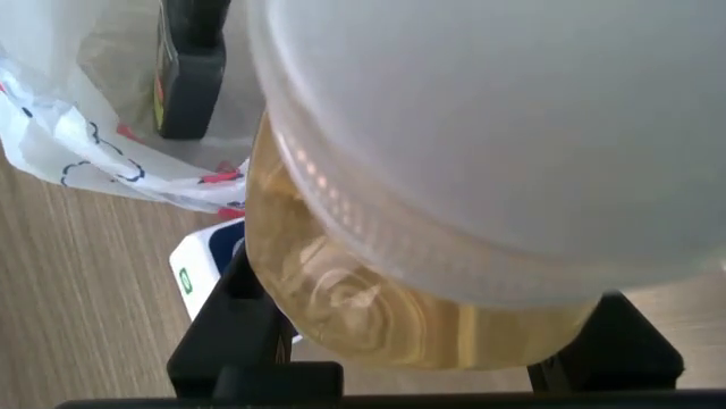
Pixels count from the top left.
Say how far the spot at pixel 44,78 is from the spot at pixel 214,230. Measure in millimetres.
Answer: Roughly 119 millimetres.
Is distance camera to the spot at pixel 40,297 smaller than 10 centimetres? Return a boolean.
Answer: False
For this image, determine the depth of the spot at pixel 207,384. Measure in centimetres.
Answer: Roughly 6.5 centimetres.
